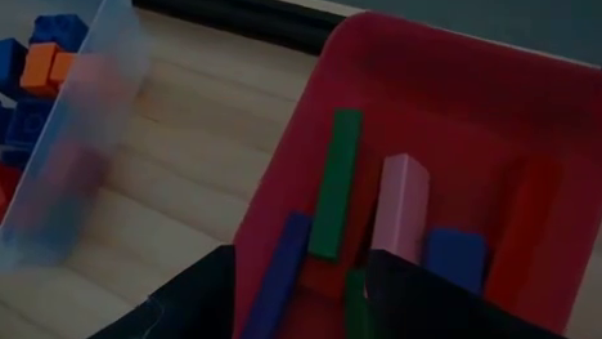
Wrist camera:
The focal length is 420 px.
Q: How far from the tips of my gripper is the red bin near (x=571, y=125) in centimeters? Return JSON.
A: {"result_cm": 15.8}
